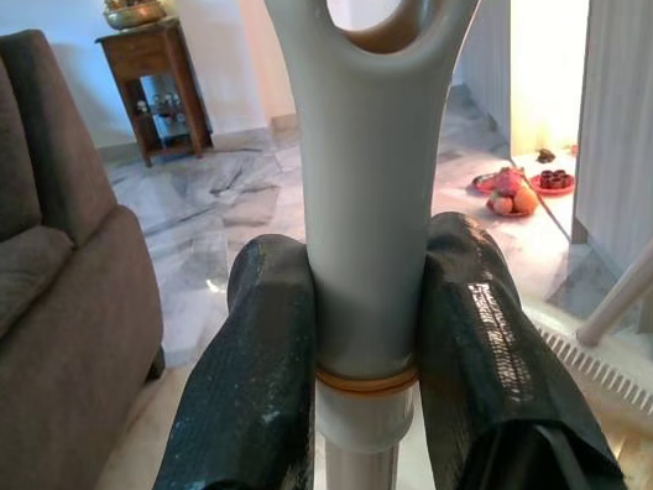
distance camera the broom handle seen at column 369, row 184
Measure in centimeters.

It's roughly 7.3 centimeters from the lens.

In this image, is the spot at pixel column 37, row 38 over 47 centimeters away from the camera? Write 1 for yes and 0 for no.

1

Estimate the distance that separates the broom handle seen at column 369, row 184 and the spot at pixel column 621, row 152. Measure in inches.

Estimated: 47.4 inches.

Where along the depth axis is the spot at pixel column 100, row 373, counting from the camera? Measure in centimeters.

I'd say 91.6 centimeters.

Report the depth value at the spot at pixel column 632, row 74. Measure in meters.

1.001 meters or so.

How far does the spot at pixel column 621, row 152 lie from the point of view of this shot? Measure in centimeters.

Close to 107.9 centimeters.

